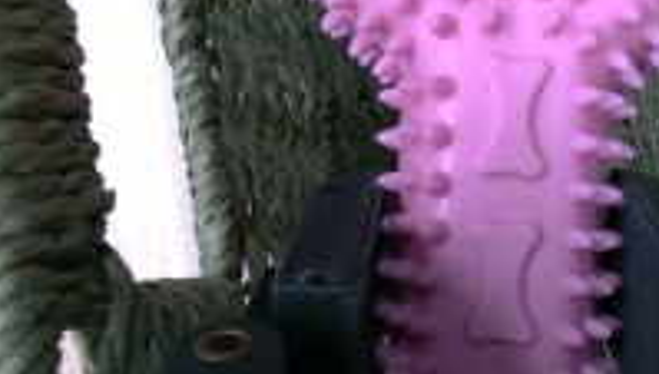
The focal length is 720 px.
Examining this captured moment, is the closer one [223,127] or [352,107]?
[223,127]

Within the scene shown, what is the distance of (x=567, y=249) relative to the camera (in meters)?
0.075

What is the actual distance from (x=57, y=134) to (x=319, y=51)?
0.111 metres

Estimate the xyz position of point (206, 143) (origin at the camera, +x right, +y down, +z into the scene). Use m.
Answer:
(-0.019, -0.007, 0.119)

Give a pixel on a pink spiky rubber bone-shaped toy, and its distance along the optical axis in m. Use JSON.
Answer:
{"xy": [508, 107], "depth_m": 0.076}

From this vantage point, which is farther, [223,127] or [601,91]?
[223,127]

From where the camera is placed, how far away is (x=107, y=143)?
0.213 meters

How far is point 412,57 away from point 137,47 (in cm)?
14.6

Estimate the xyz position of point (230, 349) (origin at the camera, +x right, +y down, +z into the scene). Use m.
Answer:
(-0.009, 0.015, 0.070)

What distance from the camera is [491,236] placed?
76 millimetres

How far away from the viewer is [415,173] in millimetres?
81

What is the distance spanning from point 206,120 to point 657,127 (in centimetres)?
10.4

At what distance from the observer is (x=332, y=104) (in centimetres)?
18.3

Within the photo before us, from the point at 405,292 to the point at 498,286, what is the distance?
0.011 m

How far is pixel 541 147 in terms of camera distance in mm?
75

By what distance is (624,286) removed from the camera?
0.083 metres

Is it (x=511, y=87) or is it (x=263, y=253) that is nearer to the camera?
(x=511, y=87)

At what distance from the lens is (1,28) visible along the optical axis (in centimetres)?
7.8
